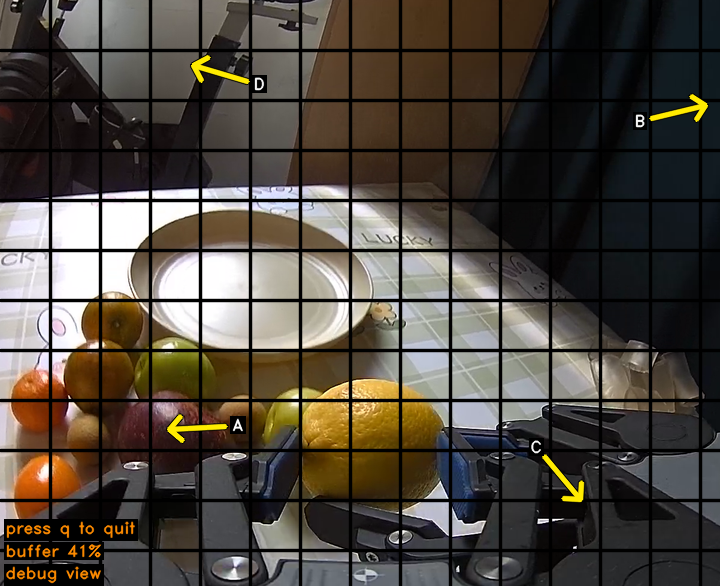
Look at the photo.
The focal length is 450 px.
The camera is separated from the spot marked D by 111.8 centimetres.
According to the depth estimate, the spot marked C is 8.3 centimetres from the camera.
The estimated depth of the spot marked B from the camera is 35.3 centimetres.
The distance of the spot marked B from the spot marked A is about 56.6 centimetres.
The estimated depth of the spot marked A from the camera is 17.9 centimetres.
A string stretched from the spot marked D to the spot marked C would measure 136.3 centimetres.
